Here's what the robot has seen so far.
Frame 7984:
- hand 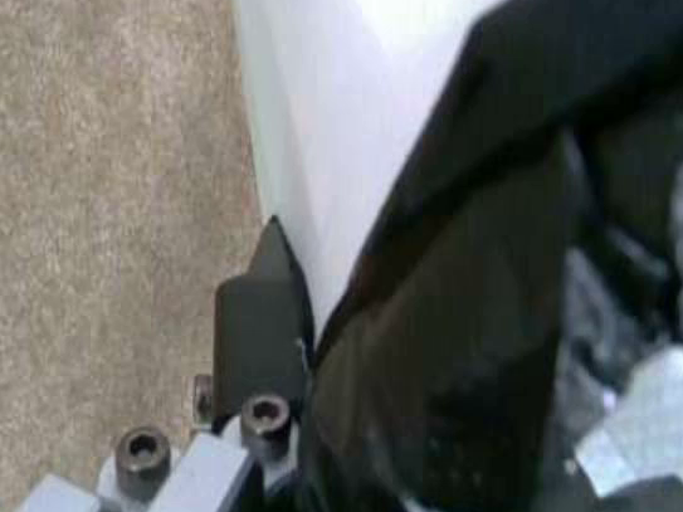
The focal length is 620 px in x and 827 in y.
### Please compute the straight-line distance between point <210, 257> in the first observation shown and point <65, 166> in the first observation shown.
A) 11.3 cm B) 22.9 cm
A

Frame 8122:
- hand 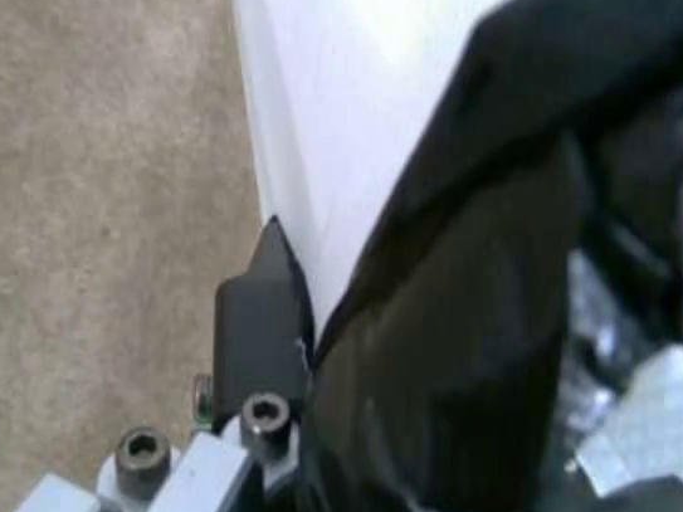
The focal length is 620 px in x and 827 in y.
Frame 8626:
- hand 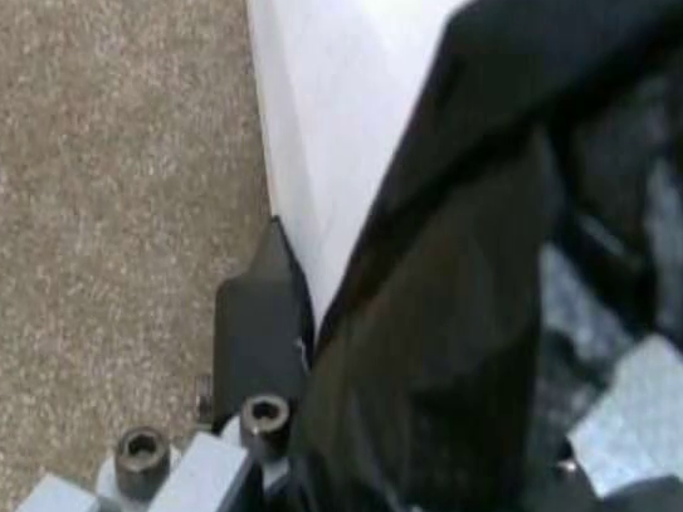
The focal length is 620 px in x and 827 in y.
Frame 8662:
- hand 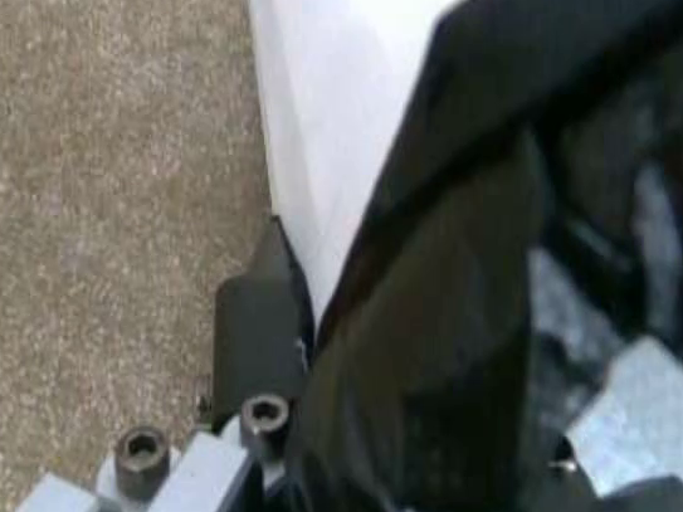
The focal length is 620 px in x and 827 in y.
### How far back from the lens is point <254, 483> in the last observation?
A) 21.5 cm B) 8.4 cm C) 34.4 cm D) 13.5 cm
B

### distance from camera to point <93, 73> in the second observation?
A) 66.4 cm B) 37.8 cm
B

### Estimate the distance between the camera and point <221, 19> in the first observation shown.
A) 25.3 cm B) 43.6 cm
B

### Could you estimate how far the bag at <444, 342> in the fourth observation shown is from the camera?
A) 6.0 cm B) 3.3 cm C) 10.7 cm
A

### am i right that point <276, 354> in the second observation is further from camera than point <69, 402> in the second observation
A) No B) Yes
A

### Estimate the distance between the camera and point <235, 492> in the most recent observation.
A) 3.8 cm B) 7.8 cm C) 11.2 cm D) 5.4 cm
B

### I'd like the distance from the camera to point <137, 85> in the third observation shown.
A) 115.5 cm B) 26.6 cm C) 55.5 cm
B

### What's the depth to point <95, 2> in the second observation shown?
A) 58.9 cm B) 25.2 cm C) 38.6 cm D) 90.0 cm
C

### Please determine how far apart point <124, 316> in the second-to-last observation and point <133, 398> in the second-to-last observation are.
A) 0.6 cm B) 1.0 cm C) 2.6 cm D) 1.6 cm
C

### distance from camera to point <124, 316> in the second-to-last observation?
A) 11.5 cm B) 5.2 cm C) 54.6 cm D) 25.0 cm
D

